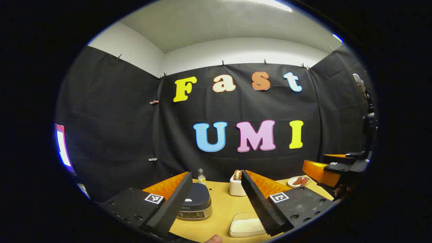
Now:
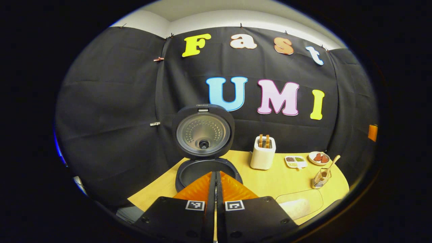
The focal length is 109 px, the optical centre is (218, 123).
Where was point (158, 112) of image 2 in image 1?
[155, 150]
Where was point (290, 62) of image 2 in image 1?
[267, 98]
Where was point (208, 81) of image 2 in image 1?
[194, 126]
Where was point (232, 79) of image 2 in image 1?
[214, 125]
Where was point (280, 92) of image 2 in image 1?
[256, 131]
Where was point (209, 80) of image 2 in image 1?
[196, 125]
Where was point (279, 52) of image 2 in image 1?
[256, 89]
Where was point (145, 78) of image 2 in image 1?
[143, 120]
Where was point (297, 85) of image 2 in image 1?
[273, 122]
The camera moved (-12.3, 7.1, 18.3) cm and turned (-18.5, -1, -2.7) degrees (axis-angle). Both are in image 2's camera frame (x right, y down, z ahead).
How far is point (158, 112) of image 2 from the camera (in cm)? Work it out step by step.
Match in image 1: (155, 150)
Lens distortion: too large to triangulate
Estimated depth: about 91.8 cm
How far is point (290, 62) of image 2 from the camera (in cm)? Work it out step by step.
Match in image 1: (267, 98)
Lens distortion: too large to triangulate
Estimated depth: about 62.4 cm
